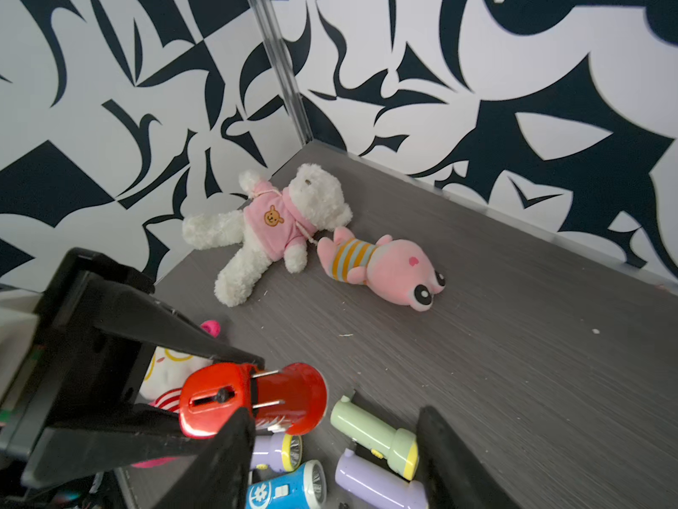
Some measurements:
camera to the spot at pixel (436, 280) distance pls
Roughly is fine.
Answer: 44 cm
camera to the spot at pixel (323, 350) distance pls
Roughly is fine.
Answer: 47 cm
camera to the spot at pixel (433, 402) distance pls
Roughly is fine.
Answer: 40 cm
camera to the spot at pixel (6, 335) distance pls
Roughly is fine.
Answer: 12 cm
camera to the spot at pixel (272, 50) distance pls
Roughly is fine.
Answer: 67 cm
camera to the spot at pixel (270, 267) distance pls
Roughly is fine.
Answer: 60 cm
